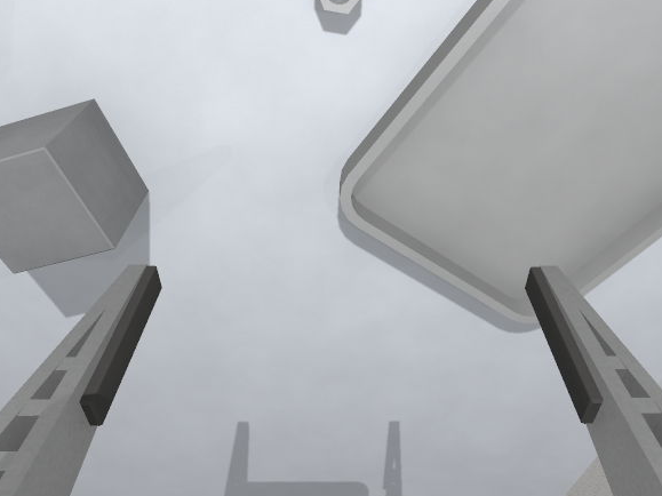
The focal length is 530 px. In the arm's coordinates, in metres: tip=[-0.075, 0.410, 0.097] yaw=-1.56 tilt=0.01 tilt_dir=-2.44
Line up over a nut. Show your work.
Nut: at (333, 2)
Going straight down, the gripper lands at: (343, 41)
Offset right in the picture ≈ -0.005 m
Offset up in the picture ≈ 0.020 m
Picture right, in the arm's axes = (cos(yaw), sin(yaw)) = (cos(-1.56), sin(-1.56)) = (0.011, -1.000)
Picture up, in the arm's axes = (-sin(yaw), cos(yaw)) = (1.000, 0.011)
Move = offset right · picture right + offset up · picture up = -0.005 · (0.011, -1.000) + 0.020 · (1.000, 0.011) = (0.020, 0.005) m
Target = tip + move = (-0.075, 0.410) + (0.020, 0.005) = (-0.055, 0.415) m
Length of the move = √(0.020² + 0.005²) = 0.021 m
Already lined up (within 0.02 m)? 0.021 ≥ 0.02, so no
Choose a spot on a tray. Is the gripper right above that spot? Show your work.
Tray: at (551, 129)
Going straight down, the gripper lands at: (343, 41)
Offset right in the picture ≈ 0.114 m
Offset up in the picture ≈ -0.044 m
Picture right, in the arm's axes = (cos(yaw), sin(yaw)) = (cos(-1.56), sin(-1.56)) = (0.011, -1.000)
Picture up, in the arm's axes = (-sin(yaw), cos(yaw)) = (1.000, 0.011)
Move = offset right · picture right + offset up · picture up = 0.114 · (0.011, -1.000) + (-0.044) · (1.000, 0.011) = (-0.043, -0.114) m
Target = tip + move = (-0.075, 0.410) + (-0.043, -0.114) = (-0.118, 0.296) m
Length of the move = √((-0.043)² + (-0.114)²) = 0.122 m
Lined up (within 0.02 m)? 0.122 ≥ 0.02, so no
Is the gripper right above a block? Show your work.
Block: at (61, 188)
Going straight down, the gripper lands at: (343, 41)
Offset right in the picture ≈ -0.128 m
Offset up in the picture ≈ -0.050 m
Picture right, in the arm's axes = (cos(yaw), sin(yaw)) = (cos(-1.56), sin(-1.56)) = (0.011, -1.000)
Picture up, in the arm's axes = (-sin(yaw), cos(yaw)) = (1.000, 0.011)
Move = offset right · picture right + offset up · picture up = -0.128 · (0.011, -1.000) + (-0.050) · (1.000, 0.011) = (-0.051, 0.127) m
Target = tip + move = (-0.075, 0.410) + (-0.051, 0.127) = (-0.126, 0.537) m
Length of the move = √((-0.051)² + 0.127²) = 0.137 m
Lined up (within 0.02 m)? 0.137 ≥ 0.02, so no
